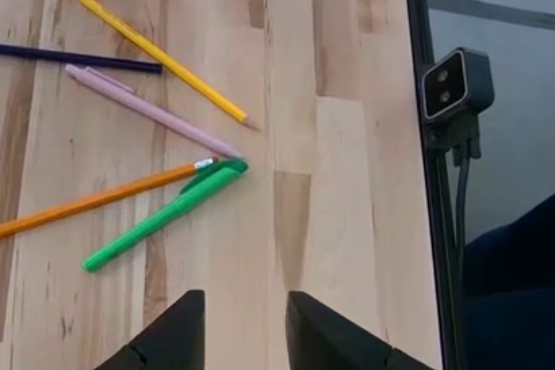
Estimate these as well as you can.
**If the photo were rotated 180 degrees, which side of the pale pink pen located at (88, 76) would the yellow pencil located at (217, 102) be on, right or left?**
left

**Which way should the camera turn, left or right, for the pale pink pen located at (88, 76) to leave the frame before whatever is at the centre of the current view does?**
right

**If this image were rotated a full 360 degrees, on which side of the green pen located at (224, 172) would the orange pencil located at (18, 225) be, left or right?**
left

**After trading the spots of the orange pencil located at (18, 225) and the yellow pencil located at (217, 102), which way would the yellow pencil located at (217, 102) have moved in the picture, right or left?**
left

